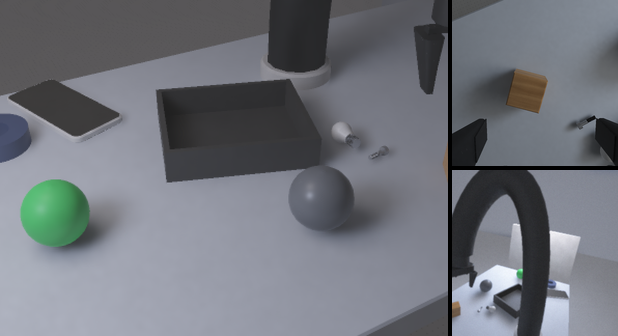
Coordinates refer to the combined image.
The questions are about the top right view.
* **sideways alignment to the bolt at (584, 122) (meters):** right: 0.06
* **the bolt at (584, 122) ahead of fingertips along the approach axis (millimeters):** 86
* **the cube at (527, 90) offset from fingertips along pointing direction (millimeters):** 58
